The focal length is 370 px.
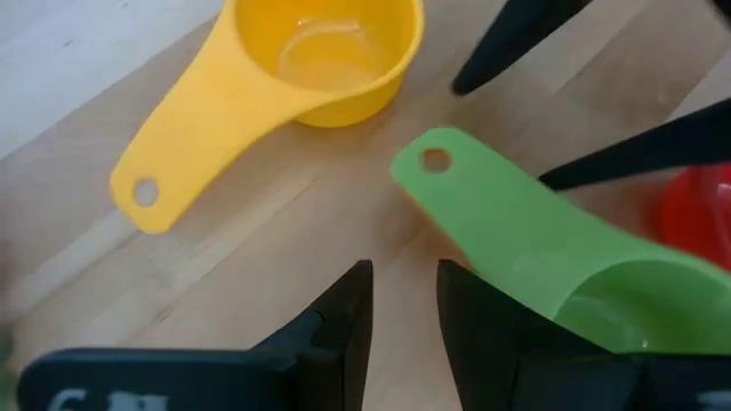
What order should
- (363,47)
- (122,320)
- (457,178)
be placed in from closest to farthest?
(457,178) < (122,320) < (363,47)

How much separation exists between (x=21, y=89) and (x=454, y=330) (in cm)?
20.3

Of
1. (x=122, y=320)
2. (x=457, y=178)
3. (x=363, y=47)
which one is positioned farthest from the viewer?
(x=363, y=47)

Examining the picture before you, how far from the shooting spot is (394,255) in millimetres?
156

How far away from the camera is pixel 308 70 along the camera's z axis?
170 millimetres

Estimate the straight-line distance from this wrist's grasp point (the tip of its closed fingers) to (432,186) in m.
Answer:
0.028

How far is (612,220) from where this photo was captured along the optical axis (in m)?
0.166

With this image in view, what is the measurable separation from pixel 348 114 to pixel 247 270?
75 millimetres

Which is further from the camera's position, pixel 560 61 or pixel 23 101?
pixel 560 61

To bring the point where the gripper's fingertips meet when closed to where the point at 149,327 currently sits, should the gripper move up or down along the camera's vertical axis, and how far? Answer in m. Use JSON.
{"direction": "down", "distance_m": 0.026}

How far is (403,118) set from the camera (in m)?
0.172

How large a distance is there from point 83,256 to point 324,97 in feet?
0.375

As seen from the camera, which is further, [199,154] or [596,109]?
[596,109]

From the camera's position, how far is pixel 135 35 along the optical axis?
17.1cm

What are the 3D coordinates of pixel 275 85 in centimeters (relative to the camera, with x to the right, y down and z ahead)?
(-3.2, -4.3, 12.8)

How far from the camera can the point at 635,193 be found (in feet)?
0.559

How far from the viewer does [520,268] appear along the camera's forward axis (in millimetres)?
104

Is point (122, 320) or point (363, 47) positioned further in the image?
point (363, 47)

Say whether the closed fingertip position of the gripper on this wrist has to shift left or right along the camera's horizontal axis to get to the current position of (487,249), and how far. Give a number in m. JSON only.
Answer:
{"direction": "right", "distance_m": 0.024}

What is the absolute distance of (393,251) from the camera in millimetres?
156

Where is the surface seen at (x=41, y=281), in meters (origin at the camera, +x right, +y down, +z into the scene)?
(-0.126, 0.028, 0.141)

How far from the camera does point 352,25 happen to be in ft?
0.563

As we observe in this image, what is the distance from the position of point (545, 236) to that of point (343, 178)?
8.6 centimetres

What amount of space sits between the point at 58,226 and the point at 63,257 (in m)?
0.013

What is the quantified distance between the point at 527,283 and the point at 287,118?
9.1cm

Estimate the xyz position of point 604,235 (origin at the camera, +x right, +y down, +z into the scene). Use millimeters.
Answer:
(69, 8, 107)

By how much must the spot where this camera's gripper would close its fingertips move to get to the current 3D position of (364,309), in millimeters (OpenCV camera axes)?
(-11, 3, -29)
